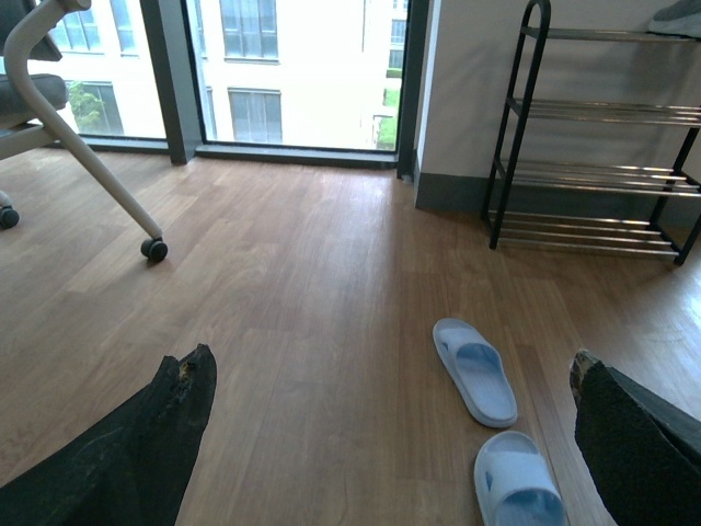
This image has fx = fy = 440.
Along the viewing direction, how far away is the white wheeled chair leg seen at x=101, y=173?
I'd say 34.9 inches.
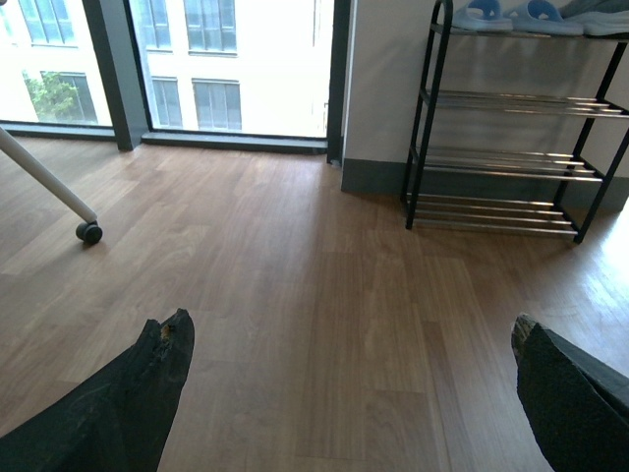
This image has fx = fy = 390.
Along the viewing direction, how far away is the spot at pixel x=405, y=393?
I'd say 26.2 inches.
